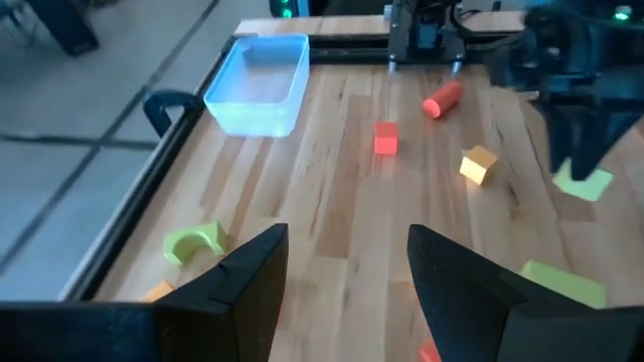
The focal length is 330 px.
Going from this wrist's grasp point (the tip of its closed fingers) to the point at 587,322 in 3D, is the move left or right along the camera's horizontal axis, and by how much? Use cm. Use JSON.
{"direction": "right", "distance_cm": 2.6}

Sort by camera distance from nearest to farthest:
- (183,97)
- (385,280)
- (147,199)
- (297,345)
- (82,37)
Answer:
(297,345) → (385,280) → (147,199) → (183,97) → (82,37)

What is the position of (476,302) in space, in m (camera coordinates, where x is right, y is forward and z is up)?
(0.032, 0.069, -0.025)

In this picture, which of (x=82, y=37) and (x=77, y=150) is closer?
(x=77, y=150)

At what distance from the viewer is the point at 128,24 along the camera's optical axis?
2.945 m

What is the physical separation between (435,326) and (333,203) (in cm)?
31.7

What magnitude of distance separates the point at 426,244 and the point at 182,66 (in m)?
2.638

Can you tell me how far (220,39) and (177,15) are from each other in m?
0.760

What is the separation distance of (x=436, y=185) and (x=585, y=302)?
0.182 m

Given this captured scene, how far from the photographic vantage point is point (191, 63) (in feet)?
7.753

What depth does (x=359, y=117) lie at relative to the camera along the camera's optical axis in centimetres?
49.8

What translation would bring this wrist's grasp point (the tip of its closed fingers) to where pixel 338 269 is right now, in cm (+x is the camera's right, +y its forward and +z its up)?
(0.5, 23.9, -7.3)

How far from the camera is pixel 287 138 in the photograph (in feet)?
1.598

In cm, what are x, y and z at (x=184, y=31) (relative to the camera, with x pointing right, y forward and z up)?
(-116.9, 271.1, 127.9)

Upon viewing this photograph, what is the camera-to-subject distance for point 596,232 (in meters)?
0.341

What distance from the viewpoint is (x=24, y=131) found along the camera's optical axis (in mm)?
2085

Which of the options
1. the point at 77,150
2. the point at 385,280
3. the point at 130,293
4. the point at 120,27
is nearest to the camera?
the point at 385,280

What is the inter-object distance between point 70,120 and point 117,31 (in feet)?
3.983

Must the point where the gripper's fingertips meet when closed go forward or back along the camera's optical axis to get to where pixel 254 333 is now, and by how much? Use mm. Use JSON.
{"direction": "back", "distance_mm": 42}

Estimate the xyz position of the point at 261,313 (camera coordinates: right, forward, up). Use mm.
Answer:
(-14, 72, -29)

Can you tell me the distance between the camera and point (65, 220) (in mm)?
1573

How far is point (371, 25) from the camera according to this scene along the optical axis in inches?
25.69

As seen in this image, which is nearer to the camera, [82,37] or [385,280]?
[385,280]

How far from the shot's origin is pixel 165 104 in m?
0.529

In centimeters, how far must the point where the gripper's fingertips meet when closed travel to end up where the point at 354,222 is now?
27.6

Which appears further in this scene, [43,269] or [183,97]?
[43,269]

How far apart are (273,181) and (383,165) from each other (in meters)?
0.149
